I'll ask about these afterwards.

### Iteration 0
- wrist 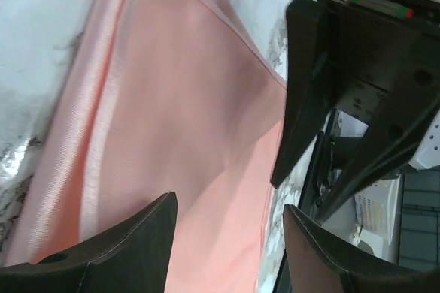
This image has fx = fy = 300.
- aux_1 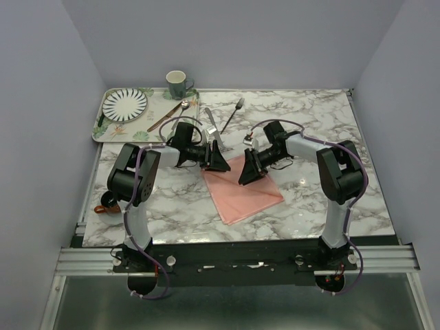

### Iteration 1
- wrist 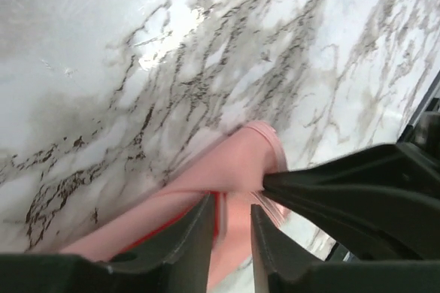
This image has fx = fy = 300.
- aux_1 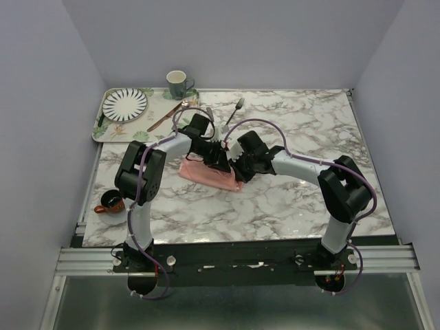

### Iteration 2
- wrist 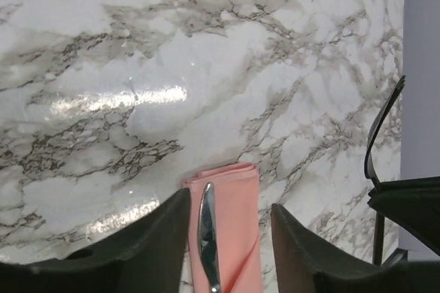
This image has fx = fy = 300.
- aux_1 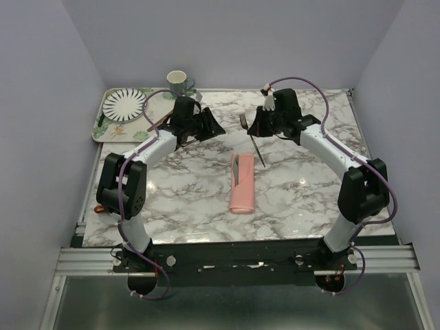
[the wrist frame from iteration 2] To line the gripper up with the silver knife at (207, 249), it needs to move 2.8 centimetres to the left.
